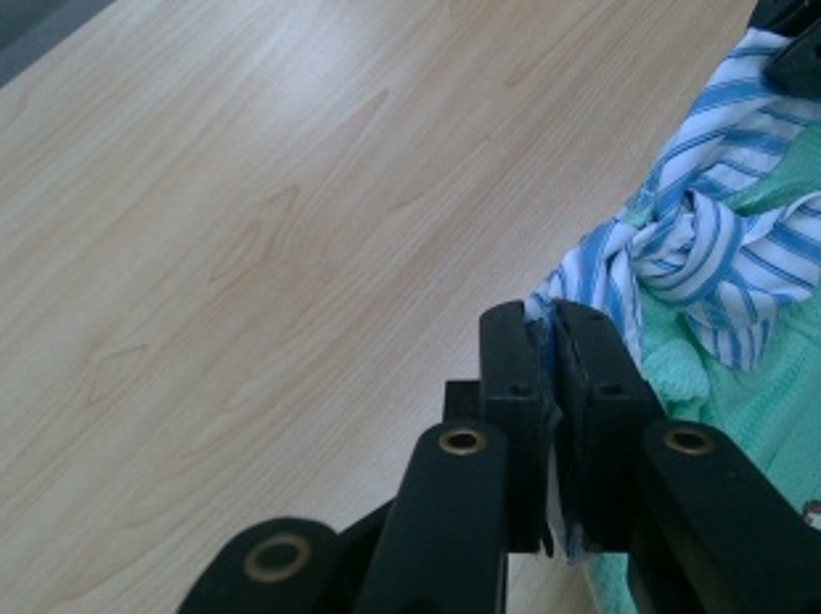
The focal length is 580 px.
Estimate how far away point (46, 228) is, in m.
0.274
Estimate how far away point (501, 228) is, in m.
0.261
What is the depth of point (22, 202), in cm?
28.1
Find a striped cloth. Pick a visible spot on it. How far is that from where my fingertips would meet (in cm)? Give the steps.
Where the fingertips would meet: at (528, 356), depth ≈ 11.4 cm
Striped cloth: at (726, 265), depth ≈ 11.6 cm
Ahead = object depth - fingertip depth = 11.6 - 11.4 = 0.2 cm
Right of the fingertips ≈ 4.0 cm
Down from the fingertips ≈ -1.8 cm
Distance = √(ahead² + right² + down²) = √(0.2² + 4.0² + (-1.8)²) = 4.4 cm
